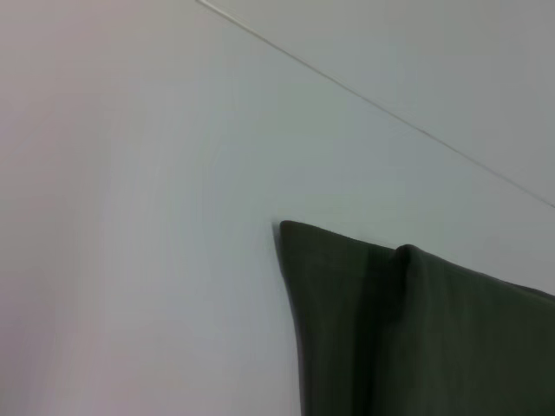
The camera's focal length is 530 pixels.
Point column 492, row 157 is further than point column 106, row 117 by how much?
I'd say 19.2 cm.
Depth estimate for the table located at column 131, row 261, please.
Somewhere near 19.5 cm.
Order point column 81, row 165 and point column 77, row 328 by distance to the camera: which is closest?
Point column 77, row 328, by the look of it.
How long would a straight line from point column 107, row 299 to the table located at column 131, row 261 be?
I'd say 1.8 cm.
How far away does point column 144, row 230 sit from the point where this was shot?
I'd say 20.5 cm.
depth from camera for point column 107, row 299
Looks like 18.3 cm.
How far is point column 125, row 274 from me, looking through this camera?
Estimated at 19.1 cm.
